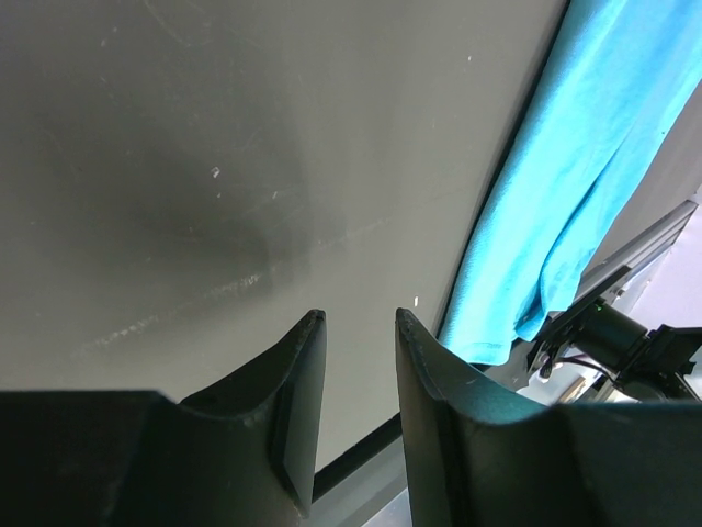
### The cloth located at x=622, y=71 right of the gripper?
yes

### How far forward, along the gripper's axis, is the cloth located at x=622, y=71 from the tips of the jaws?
around 13.8 centimetres

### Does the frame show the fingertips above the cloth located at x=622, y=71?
no

